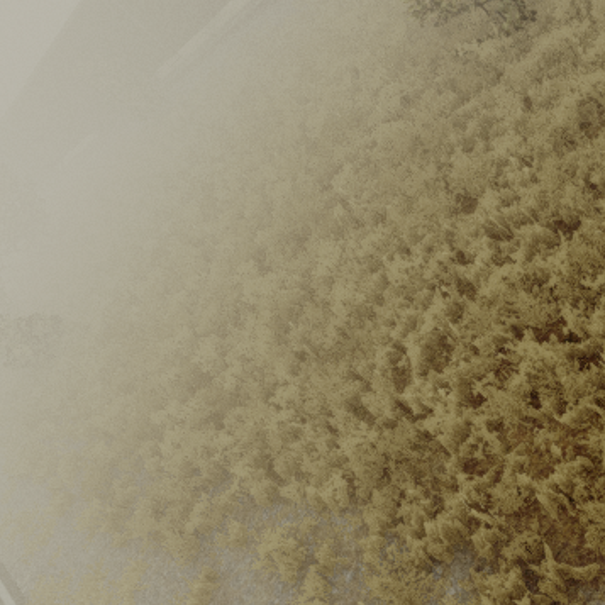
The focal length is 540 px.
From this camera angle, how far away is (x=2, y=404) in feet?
67.1

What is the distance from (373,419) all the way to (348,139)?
21.6 feet

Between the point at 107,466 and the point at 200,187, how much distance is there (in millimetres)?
8892

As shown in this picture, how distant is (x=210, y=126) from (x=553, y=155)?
54.1ft

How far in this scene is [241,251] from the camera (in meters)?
12.5

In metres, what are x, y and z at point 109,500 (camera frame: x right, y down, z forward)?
(-3.63, 3.85, 10.69)

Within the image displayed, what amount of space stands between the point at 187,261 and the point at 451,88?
734cm

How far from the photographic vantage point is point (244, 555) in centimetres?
707

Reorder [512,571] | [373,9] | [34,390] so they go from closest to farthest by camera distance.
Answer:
[512,571]
[373,9]
[34,390]

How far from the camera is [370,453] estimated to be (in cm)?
574

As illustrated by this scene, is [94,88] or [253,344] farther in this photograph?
[94,88]

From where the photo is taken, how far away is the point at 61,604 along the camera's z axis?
9925 mm

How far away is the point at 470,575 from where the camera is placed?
4.66 meters

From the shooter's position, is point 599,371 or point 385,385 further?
point 385,385

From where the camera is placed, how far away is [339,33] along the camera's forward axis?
16016 millimetres

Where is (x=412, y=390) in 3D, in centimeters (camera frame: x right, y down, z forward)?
(134, 107, 630)

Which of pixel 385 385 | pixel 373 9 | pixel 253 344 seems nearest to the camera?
pixel 385 385

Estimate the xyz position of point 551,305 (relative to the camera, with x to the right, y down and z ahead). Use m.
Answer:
(2.73, 0.04, 5.62)

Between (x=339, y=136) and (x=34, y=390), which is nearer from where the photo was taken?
(x=339, y=136)

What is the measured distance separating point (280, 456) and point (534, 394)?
11.5 feet

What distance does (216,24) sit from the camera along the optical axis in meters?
32.0

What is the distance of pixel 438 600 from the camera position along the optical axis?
15.5 ft

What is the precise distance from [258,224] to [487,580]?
32.3 ft
